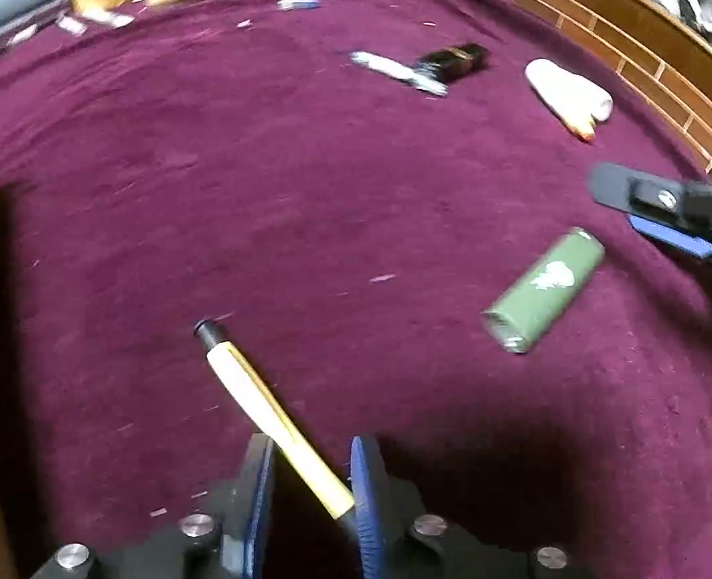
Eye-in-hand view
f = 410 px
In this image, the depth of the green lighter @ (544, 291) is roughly fifteen centimetres.
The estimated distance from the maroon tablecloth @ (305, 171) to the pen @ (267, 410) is eleven centimetres.
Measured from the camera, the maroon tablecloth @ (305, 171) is nineteen centimetres away.
